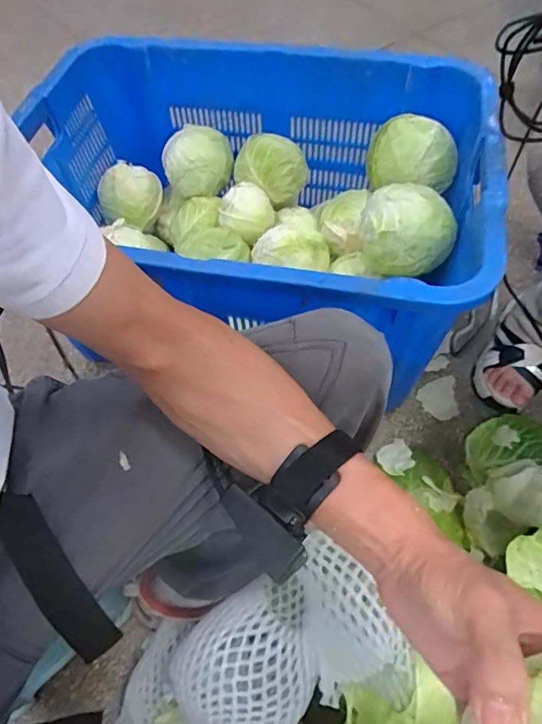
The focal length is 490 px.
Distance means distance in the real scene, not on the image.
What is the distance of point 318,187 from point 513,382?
1.685ft

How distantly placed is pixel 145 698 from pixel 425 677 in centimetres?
33.1

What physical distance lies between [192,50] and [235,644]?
2.838 feet

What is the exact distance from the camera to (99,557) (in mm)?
366

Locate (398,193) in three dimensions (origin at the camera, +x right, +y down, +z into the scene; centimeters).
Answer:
(17.5, -23.1, 67.1)

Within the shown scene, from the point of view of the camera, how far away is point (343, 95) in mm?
821

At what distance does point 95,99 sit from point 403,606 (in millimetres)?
925

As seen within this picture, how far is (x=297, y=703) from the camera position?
0.476 meters

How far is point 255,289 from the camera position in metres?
0.544

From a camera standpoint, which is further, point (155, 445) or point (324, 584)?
point (324, 584)

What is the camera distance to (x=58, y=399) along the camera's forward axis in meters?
0.475

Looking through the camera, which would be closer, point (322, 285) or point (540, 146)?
point (322, 285)

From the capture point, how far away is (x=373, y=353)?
392 millimetres

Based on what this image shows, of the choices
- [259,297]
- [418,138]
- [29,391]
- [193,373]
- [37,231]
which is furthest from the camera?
[418,138]

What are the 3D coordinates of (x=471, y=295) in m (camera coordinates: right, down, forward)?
(0.207, -0.068, 0.505)

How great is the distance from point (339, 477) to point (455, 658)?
0.116 meters

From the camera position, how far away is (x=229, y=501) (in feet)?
1.150

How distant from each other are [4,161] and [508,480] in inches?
27.50

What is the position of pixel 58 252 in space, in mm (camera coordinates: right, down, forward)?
(-117, -60, 268)

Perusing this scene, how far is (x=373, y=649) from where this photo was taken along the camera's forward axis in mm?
440

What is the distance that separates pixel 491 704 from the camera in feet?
0.681

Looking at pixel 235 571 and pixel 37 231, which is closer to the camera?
pixel 37 231

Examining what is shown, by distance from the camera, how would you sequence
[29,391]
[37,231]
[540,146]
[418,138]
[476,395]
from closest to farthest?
[37,231]
[29,391]
[540,146]
[418,138]
[476,395]
